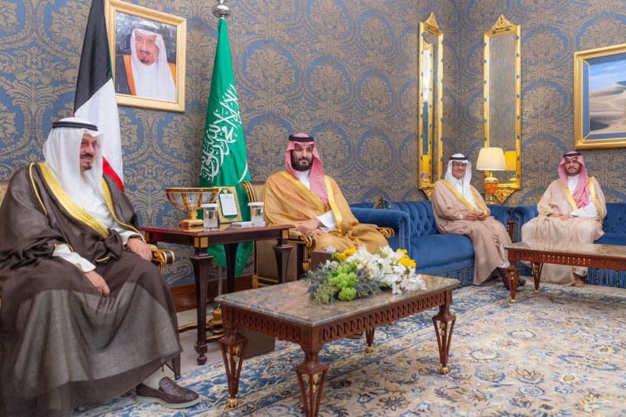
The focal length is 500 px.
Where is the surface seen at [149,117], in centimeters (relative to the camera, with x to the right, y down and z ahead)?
(-146, -81, 445)

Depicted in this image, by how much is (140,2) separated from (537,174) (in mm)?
5801

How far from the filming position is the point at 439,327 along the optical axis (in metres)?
3.11

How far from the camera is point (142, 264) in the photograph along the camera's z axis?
2773mm

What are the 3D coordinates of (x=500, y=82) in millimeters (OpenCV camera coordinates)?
(2890, -1943, 7703)

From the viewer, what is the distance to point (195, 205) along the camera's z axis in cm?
353

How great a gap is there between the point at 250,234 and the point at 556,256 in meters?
2.88

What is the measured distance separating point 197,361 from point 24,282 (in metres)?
1.22

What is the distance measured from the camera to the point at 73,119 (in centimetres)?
297

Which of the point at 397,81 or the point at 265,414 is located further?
the point at 397,81

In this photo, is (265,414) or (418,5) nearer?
(265,414)

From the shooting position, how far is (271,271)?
174 inches

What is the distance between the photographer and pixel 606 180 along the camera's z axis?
674 centimetres

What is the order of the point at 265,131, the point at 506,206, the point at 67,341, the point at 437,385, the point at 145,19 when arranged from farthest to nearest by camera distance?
the point at 506,206 → the point at 265,131 → the point at 145,19 → the point at 437,385 → the point at 67,341

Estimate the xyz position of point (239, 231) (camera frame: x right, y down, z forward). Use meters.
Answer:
(-0.50, 0.16, 3.45)

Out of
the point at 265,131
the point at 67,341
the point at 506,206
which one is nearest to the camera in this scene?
the point at 67,341

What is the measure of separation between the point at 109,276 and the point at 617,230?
5.98 metres

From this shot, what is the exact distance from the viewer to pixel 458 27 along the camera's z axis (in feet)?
26.7

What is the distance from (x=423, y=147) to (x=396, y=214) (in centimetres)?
275

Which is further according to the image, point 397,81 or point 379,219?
point 397,81

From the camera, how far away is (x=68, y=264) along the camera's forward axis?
2574mm

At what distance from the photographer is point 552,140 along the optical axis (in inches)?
284

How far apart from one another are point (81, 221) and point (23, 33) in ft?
6.06
